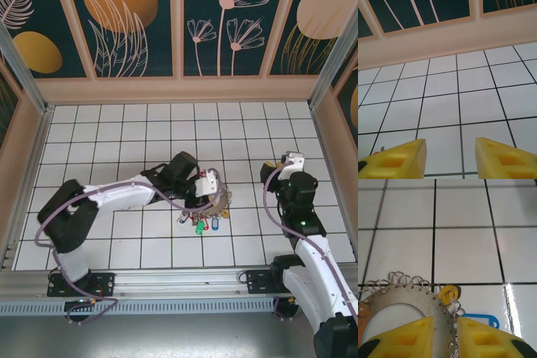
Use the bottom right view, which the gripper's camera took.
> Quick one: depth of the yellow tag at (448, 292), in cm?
Depth: 20.0 centimeters.
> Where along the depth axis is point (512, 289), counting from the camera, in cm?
The depth is 20.6 centimeters.
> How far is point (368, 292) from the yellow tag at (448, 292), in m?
The distance is about 0.111 meters.
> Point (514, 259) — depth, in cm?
Depth: 22.6 centimeters.
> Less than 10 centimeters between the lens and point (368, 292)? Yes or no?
no
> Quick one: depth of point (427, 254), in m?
About 0.229 meters.
